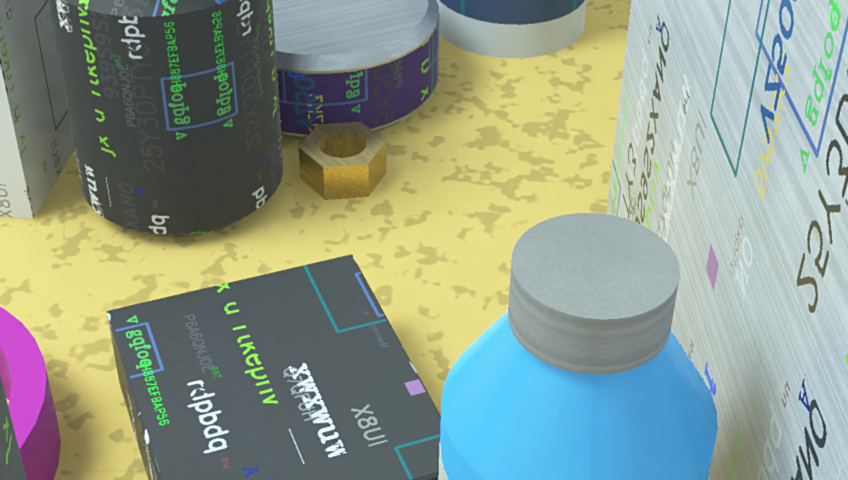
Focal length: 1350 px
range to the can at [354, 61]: 0.459 m
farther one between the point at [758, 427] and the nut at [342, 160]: the nut at [342, 160]
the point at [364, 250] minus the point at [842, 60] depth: 0.214 m
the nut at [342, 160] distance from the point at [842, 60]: 0.248 m
